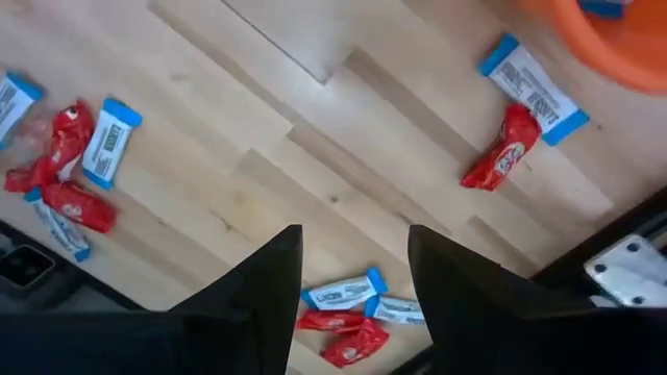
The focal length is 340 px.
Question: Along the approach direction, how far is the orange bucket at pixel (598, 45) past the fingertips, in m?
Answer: 0.05

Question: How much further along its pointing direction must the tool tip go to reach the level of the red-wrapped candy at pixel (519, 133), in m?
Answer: 0.17

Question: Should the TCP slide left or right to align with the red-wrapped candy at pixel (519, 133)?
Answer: right

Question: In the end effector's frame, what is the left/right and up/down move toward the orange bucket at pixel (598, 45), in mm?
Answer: right: 99; up: 62

